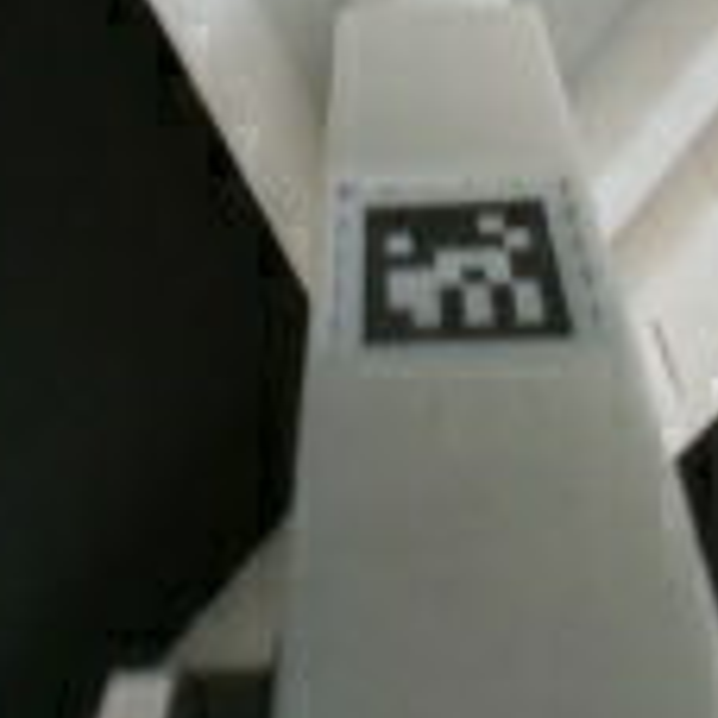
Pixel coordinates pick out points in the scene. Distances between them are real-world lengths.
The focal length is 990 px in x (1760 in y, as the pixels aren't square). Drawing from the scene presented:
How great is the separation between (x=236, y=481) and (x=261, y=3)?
59 mm

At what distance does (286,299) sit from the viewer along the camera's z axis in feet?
0.645

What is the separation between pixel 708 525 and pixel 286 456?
0.297 ft

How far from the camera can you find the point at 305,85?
0.600 ft

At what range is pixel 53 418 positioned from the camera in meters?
0.204

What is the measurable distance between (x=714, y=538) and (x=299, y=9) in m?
0.110

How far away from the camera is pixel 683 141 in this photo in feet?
0.538

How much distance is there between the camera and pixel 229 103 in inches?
6.23

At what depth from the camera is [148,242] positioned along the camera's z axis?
0.193 meters

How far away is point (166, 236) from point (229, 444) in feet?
0.092

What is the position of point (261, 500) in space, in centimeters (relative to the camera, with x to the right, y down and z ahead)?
(-2.0, 1.6, 20.9)

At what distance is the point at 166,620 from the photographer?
217 millimetres

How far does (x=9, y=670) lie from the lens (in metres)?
0.220

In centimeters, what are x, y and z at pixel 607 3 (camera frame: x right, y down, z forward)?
(4.6, -3.7, 17.8)

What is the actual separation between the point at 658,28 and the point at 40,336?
121 millimetres

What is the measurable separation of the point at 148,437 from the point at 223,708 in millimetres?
123

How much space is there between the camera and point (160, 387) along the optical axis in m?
0.202

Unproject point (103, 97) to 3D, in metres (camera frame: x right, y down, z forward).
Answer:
(-0.047, -0.027, 0.185)
